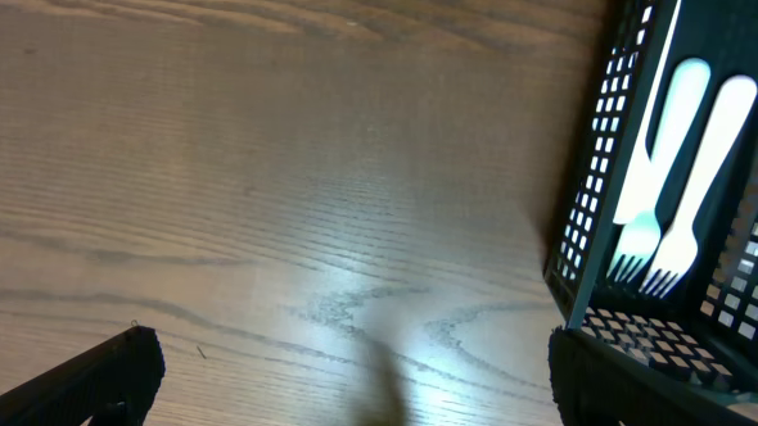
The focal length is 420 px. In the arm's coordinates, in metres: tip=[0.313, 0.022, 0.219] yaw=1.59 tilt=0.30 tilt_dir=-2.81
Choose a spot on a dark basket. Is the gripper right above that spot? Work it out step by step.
Dark basket: pixel (682, 331)
Where the gripper would land: (377, 197)
Offset right in the picture ≈ 0.213 m
Offset up in the picture ≈ -0.085 m
Picture right, in the arm's axes = (cos(yaw), sin(yaw)) = (cos(1.59), sin(1.59)) = (-0.019, 1.000)
Picture up, in the arm's axes = (-sin(yaw), cos(yaw)) = (-1.000, -0.019)
Move = offset right × picture right + offset up × picture up = 0.213 × (-0.019, 1.000) + (-0.085) × (-1.000, -0.019) = (0.081, 0.215) m
Target = tip + move = (0.313, 0.022) + (0.081, 0.215) = (0.394, 0.237) m
Length of the move = √(0.081² + 0.215²) = 0.230 m
Lined up (within 0.02 m)? 0.230 ≥ 0.02, so no
